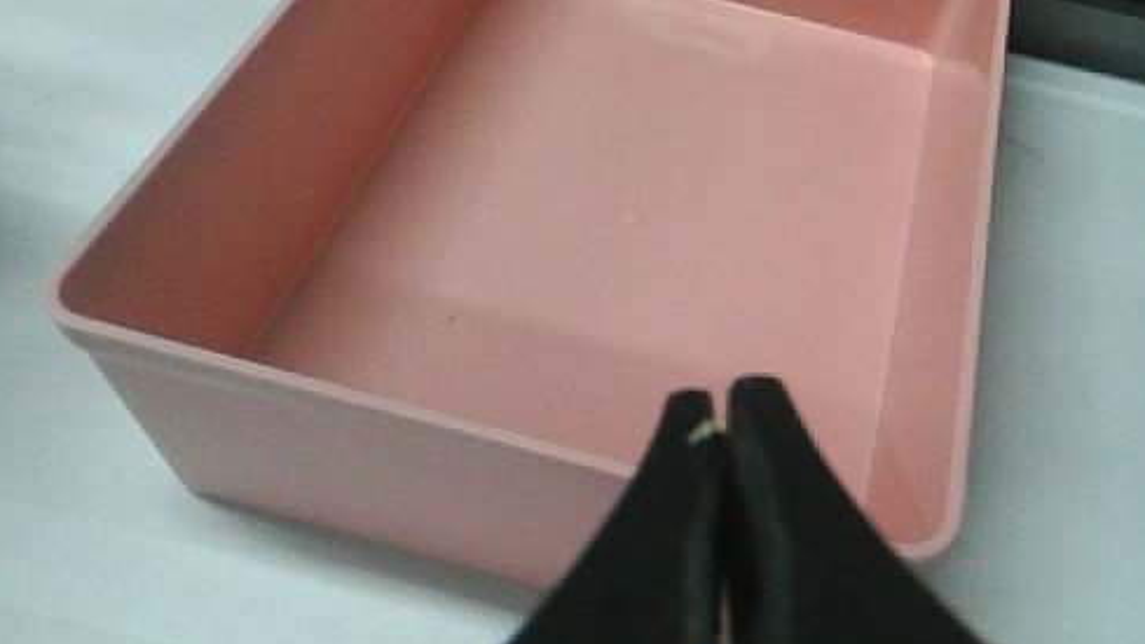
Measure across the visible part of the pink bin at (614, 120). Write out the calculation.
Physical size: about 23.7 cm
Edges: (209, 93), (982, 276)
Size in the image = sqrt((982 - 209)^2 + (276 - 93)^2) = 794 px
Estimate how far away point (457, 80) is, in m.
0.491
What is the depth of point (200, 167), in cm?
34.3
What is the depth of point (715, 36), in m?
0.536
